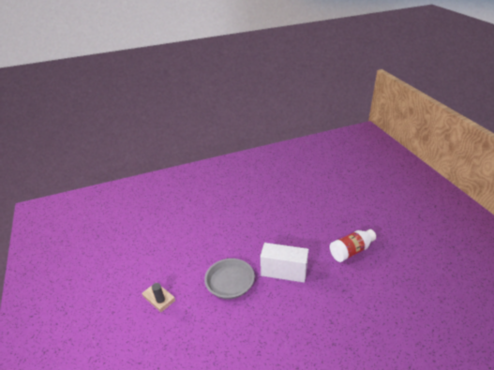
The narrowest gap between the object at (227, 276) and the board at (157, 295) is 8 cm.
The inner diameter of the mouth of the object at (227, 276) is 11 cm.
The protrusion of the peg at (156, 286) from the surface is 5 cm.
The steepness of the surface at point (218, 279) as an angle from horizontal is 0 degrees.
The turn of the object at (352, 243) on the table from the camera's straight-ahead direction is 64 degrees.
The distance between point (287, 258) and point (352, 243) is 18 cm.
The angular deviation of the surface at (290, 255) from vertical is 90 degrees.
